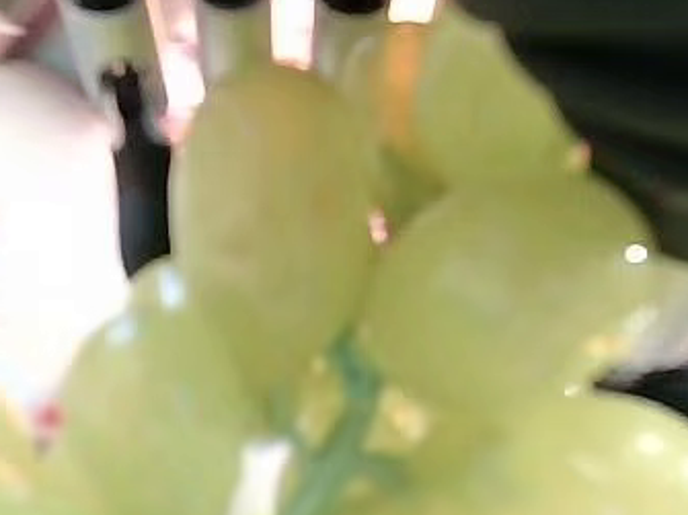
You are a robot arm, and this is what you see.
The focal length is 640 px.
camera to the surface at (643, 470) distance pls
=> I'd estimate 75 mm.
How far would I have to move to get from the surface at (426, 263) to the surface at (177, 275) in a straight line?
=> That's roughly 31 mm.
How far does the surface at (146, 202) lie from the point of view of this shot?
=> It's 133 mm away.
